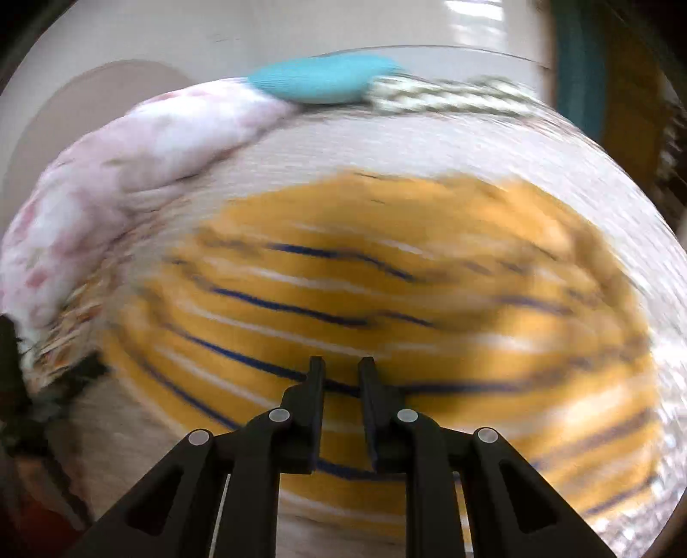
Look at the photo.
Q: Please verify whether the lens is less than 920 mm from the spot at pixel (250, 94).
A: yes
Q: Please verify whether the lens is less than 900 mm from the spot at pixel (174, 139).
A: yes
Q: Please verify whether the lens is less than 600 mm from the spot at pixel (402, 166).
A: yes
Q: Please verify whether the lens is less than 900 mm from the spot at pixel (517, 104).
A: yes
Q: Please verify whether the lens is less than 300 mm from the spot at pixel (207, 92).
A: no
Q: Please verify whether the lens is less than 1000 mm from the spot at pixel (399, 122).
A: yes
